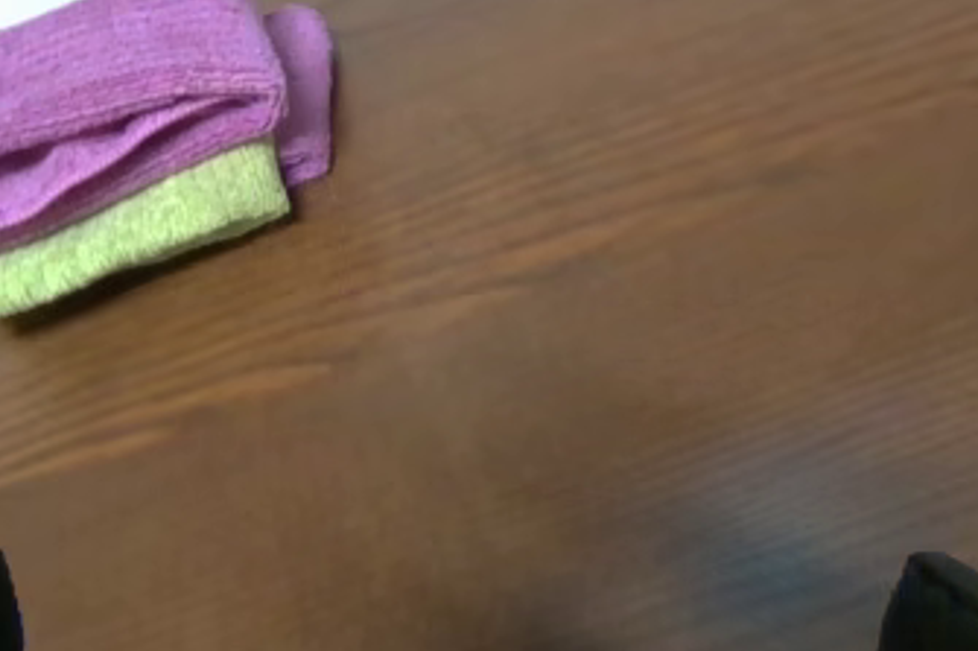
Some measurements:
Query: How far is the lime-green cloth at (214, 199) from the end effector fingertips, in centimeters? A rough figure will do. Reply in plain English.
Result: Measured from the fingertips, the lime-green cloth at (214, 199) is 30 cm away.
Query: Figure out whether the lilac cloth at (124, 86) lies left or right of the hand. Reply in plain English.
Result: Horizontally, the lilac cloth at (124, 86) is offset from the gripper to the left.
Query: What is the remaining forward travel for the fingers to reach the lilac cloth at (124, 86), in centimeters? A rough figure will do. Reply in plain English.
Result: The lilac cloth at (124, 86) lies ahead of the gripper tips, along the gripper axis, by 28 cm.
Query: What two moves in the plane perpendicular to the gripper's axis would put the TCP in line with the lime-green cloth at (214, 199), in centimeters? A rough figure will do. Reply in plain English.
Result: To line the gripper up with the lime-green cloth at (214, 199) in its own frame, it should move 9 cm left and 7 cm down.
